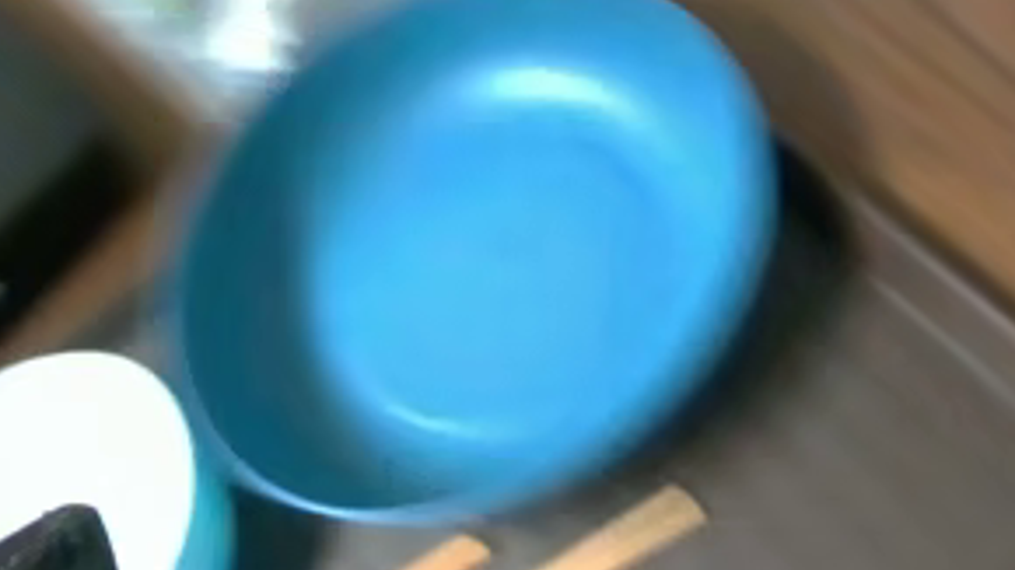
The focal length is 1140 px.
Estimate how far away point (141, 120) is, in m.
0.504
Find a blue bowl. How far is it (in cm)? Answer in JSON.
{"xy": [474, 260], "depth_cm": 40.8}
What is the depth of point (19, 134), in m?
0.523
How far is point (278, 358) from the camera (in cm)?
39.3
